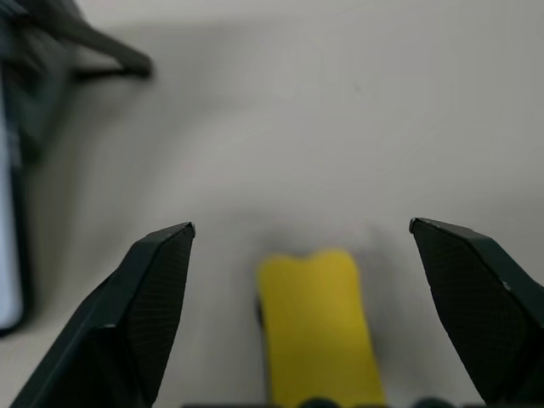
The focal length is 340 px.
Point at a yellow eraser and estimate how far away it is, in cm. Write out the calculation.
Location: (318, 327)
Edge pixels: (265, 337), (368, 326)
Apparent span = √((368 − 265)² + (337 − 326)²) = 104 px
True span ≈ 3.3 cm
Distance from the camera = focal length × true span ÷ apparent span = 340 × 3.3 ÷ 104 = 10.8 cm
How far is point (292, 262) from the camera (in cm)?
11.7
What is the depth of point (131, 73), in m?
0.181
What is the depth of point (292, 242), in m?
0.135
